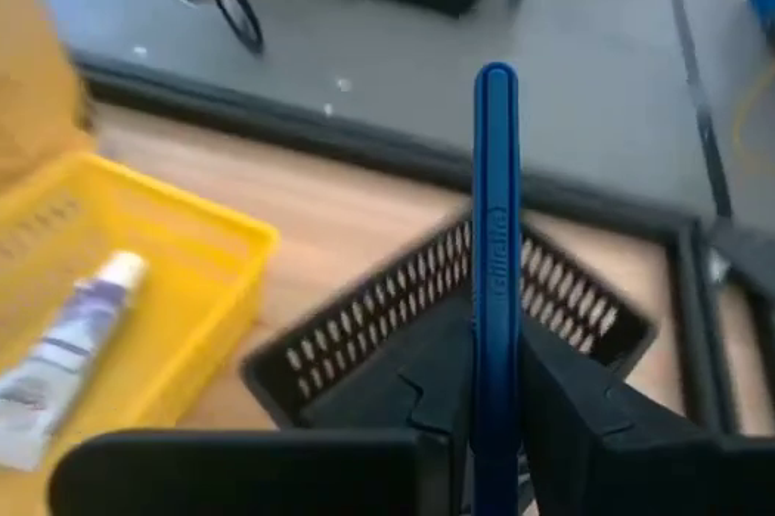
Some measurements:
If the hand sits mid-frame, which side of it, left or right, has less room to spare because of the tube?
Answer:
left
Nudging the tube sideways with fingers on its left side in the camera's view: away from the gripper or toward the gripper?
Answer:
toward the gripper
